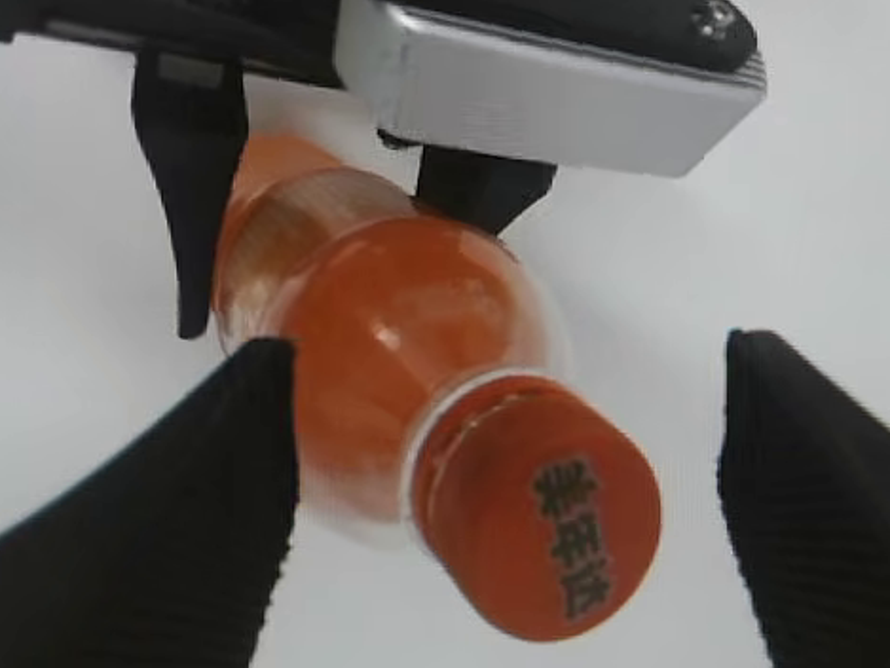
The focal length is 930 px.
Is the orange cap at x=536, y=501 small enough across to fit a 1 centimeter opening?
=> No.
